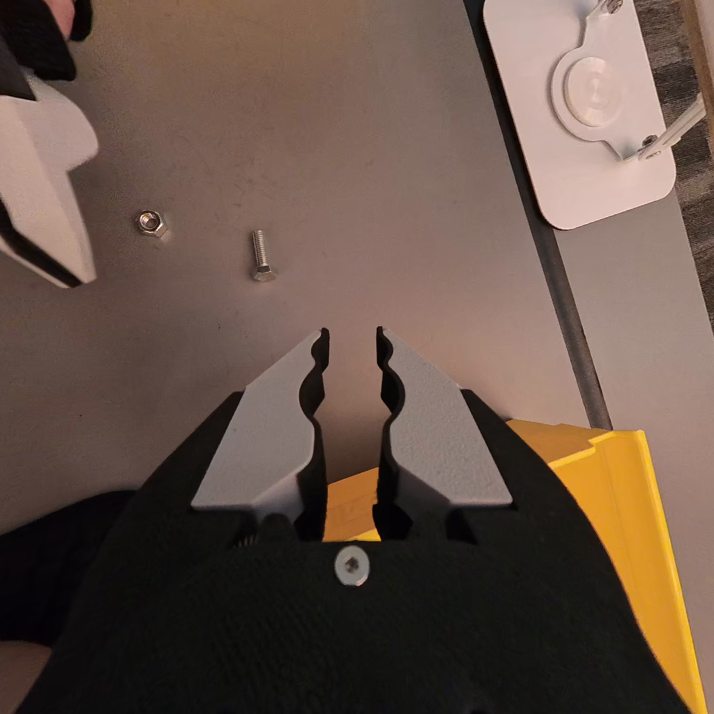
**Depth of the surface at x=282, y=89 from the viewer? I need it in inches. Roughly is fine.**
9

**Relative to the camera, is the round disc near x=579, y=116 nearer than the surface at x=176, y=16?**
No

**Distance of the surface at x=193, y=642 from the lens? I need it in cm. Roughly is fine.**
4

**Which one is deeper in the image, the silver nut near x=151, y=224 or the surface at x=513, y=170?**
surface at x=513, y=170

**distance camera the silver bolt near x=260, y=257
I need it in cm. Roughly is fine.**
23

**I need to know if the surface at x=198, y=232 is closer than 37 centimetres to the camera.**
Yes

